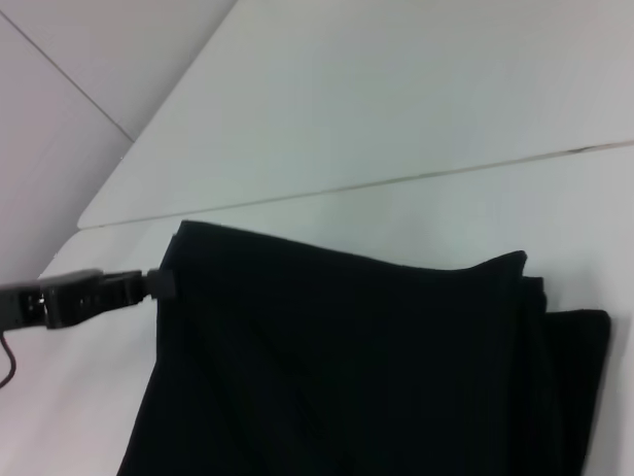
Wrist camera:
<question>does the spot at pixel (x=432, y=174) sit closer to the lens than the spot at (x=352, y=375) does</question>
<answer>no</answer>
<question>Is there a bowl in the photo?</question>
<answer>No, there isn't.</answer>
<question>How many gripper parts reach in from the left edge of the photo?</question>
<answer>One dark gripper part reaches in from the left.</answer>
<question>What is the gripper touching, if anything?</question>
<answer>The edge of some black fabric</answer>
